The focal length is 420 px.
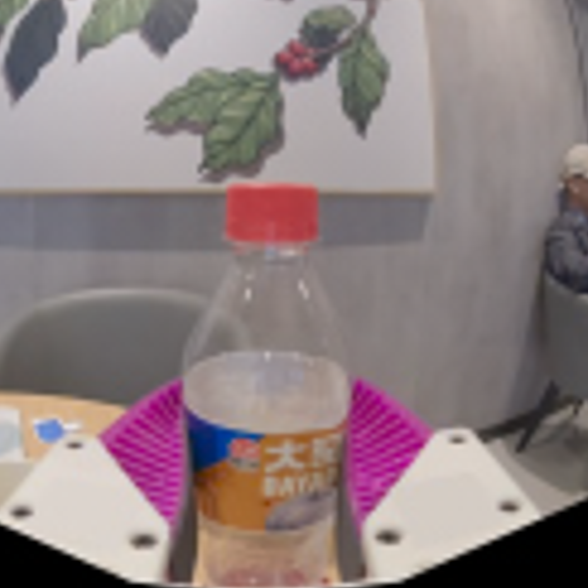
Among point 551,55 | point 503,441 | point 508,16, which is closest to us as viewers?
point 508,16

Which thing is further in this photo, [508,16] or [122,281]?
[508,16]

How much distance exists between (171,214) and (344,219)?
1.666 ft

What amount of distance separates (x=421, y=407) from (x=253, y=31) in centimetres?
139.1

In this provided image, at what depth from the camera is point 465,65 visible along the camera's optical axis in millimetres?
1234

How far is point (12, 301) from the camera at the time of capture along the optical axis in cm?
108.7

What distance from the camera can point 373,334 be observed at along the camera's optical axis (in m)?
1.359

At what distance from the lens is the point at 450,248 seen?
53.64 inches

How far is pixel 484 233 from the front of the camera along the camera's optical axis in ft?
4.556

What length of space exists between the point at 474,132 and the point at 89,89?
1.249 meters

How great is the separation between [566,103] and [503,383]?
1.204 m

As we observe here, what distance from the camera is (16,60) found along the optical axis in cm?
87.1

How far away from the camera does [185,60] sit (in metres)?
0.991

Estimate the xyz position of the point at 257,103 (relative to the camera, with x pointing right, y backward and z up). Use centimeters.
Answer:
(-9.5, -106.5, 51.6)

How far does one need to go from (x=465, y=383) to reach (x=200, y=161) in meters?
1.247

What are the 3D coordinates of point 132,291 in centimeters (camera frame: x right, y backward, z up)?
(-42.1, -105.6, -0.4)

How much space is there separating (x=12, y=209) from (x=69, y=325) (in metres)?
0.410

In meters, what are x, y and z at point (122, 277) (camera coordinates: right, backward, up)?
(-0.486, -1.138, 0.036)

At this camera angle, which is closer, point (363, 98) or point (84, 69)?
point (84, 69)

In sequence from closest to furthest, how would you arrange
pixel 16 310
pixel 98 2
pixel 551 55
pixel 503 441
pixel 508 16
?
1. pixel 98 2
2. pixel 16 310
3. pixel 508 16
4. pixel 551 55
5. pixel 503 441

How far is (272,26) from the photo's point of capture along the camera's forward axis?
1.021 metres

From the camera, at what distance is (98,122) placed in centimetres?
98.1

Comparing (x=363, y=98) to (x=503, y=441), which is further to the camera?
(x=503, y=441)
